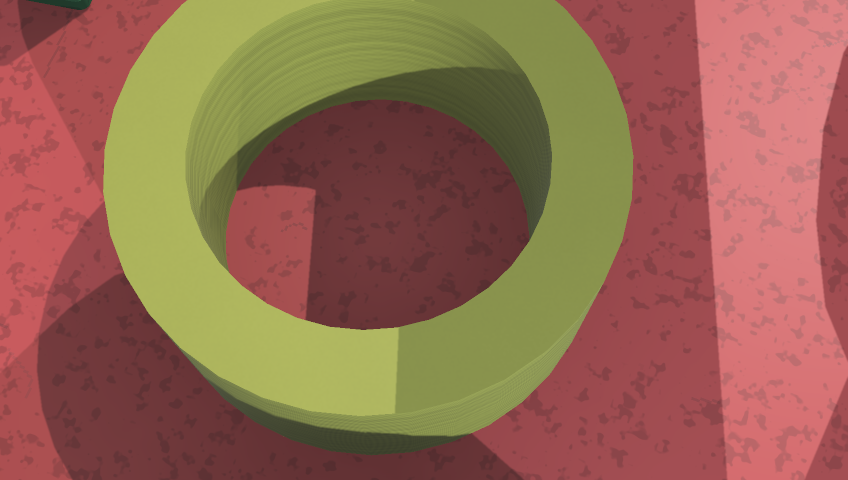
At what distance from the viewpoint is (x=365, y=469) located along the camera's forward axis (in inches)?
9.49

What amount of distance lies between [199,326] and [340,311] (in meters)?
0.06

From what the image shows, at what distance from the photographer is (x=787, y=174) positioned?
26.7cm

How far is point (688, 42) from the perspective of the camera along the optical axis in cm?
28.1

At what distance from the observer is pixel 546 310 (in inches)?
8.05

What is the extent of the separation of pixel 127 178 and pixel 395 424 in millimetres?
74

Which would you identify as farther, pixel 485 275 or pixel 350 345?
pixel 485 275

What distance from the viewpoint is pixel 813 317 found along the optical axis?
0.25m

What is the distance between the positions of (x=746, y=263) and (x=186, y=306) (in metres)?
0.14

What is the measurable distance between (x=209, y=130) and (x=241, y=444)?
0.240 feet

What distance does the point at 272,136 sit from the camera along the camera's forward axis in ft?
0.88

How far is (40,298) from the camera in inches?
10.04

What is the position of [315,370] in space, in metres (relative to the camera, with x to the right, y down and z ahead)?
(-0.021, 0.025, 0.200)

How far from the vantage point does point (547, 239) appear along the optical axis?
21.0 centimetres

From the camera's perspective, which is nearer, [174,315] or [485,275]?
[174,315]

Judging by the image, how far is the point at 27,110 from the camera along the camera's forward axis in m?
0.27

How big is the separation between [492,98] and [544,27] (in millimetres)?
27

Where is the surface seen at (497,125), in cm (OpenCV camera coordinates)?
(1.8, -2.8, 25.7)

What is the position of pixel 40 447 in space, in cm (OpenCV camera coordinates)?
(-8.9, 4.8, 24.3)

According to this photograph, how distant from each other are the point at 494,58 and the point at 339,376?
8.1 centimetres
